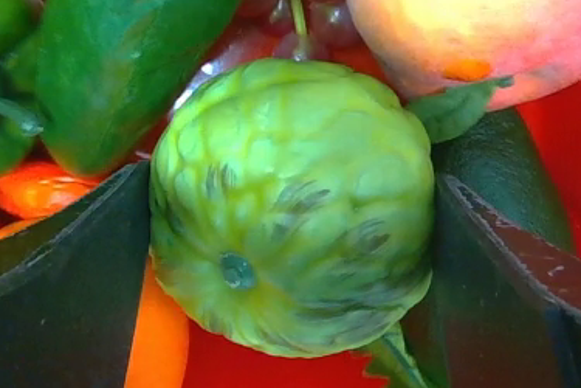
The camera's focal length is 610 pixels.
camera depth of the green fruit at (292,202) (metres): 0.119
width (the green fruit at (292,202)) (metres): 0.063
